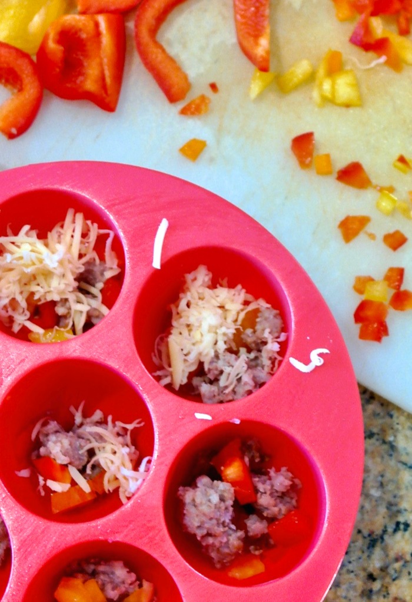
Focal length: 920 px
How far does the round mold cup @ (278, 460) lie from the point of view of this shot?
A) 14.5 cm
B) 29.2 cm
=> B) 29.2 cm
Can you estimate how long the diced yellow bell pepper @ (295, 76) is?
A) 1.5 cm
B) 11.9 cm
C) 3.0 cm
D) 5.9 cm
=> A) 1.5 cm
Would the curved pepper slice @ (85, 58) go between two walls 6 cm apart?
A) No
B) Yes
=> B) Yes
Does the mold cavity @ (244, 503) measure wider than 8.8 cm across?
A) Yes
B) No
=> B) No
